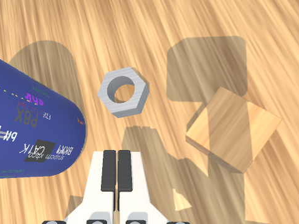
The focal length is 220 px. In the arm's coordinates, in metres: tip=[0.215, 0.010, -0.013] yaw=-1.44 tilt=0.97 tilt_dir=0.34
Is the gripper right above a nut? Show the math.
Nut: at (117, 82)
Going straight down, the gripper lands at: (140, 164)
Gap right in the picture: about -0.015 m
Gap up in the picture: about 0.061 m
Picture right, in the arm's axes = (cos(yaw), sin(yaw)) = (cos(-1.44), sin(-1.44)) = (0.130, -0.991)
Picture up, in the arm's axes = (-sin(yaw), cos(yaw)) = (0.991, 0.130)
Move = gap right * picture right + gap up * picture up = -0.015 * (0.130, -0.991) + 0.061 * (0.991, 0.130) = (0.059, 0.023) m
New position = tip + move = (0.215, 0.010) + (0.059, 0.023) = (0.274, 0.033) m
Distance to move = sqrt(0.059^2 + 0.023^2) = 0.063 m
Lined up (within 0.02 m)? 0.063 >= 0.02, so no
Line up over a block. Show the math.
Block: at (231, 131)
Going straight down, the gripper lands at: (140, 164)
Gap right in the picture: about 0.056 m
Gap up in the picture: about 0.016 m
Picture right, in the arm's axes = (cos(yaw), sin(yaw)) = (cos(-1.44), sin(-1.44)) = (0.130, -0.991)
Picture up, in the arm's axes = (-sin(yaw), cos(yaw)) = (0.991, 0.130)
Move = gap right * picture right + gap up * picture up = 0.056 * (0.130, -0.991) + 0.016 * (0.991, 0.130) = (0.023, -0.053) m
New position = tip + move = (0.215, 0.010) + (0.023, -0.053) = (0.238, -0.043) m
Distance to move = sqrt(0.023^2 + (-0.053)^2) = 0.058 m
Already lined up (within 0.02 m)? 0.058 >= 0.02, so no
